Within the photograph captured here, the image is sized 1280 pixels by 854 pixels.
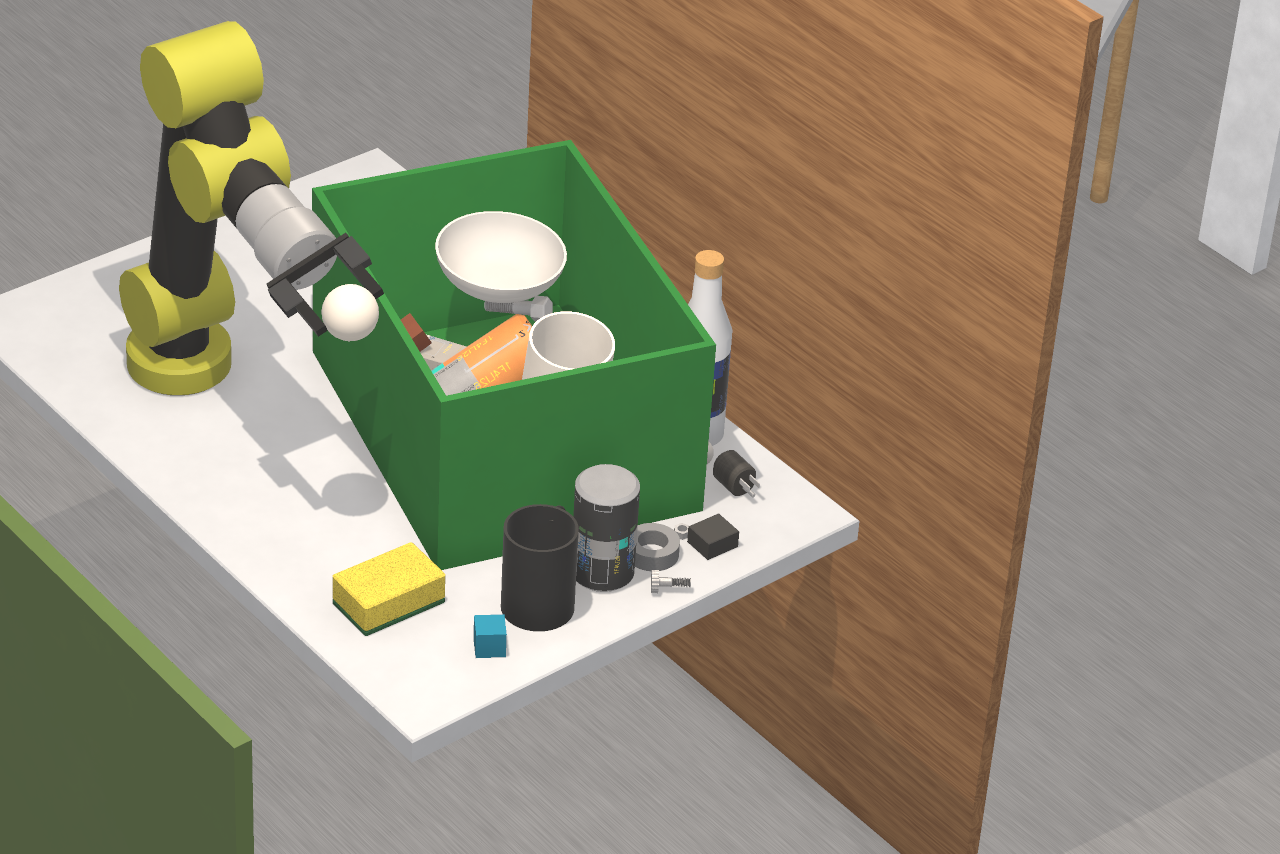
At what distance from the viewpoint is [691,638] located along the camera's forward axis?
469.0 cm

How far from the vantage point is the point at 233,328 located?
4.081 meters

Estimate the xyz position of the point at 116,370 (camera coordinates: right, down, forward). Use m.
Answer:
(-0.576, -0.062, 4.009)

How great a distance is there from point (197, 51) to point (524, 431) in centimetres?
50.7

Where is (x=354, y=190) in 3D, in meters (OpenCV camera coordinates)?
(-0.308, -0.255, 3.933)

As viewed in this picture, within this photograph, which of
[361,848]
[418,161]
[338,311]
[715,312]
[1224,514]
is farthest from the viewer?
[418,161]

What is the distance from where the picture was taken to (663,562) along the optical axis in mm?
3780

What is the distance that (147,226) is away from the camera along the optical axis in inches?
214.96

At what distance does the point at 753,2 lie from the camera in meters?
4.091

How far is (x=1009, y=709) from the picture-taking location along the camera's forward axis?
185.25 inches

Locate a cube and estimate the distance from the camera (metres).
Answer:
(489,636), 3.648 metres

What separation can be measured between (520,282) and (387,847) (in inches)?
33.76

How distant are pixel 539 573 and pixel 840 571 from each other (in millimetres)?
790

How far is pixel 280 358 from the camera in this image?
404.2 cm

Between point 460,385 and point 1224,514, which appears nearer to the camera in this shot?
point 460,385

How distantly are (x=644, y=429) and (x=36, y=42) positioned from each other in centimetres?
238.2

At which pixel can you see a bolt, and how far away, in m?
(666, 581), 3.750 m

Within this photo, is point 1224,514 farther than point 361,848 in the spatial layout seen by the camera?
Yes

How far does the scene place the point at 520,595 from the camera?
3.677 meters
